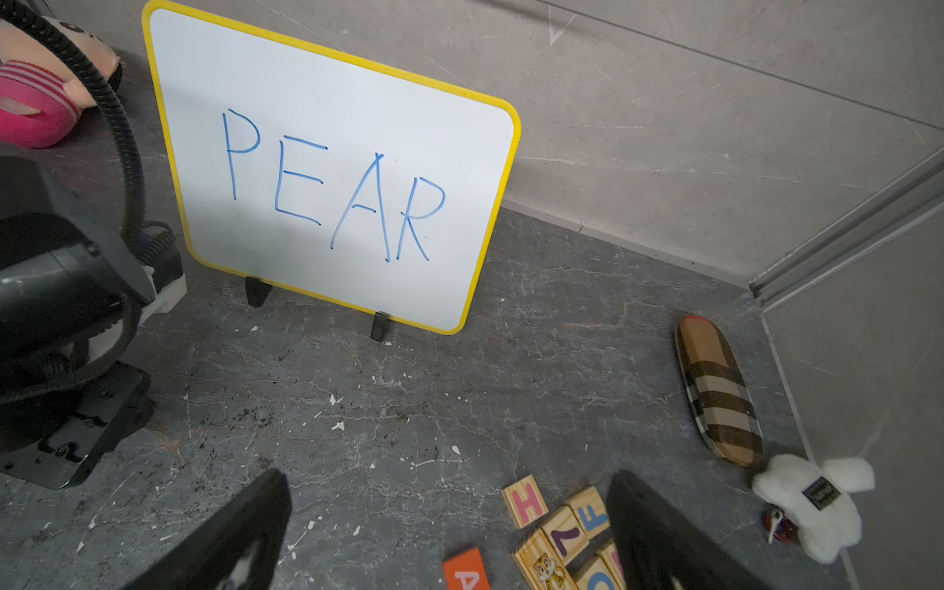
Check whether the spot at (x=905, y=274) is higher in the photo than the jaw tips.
yes

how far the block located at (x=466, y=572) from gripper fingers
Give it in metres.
0.219 m

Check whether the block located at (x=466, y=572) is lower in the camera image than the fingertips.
yes

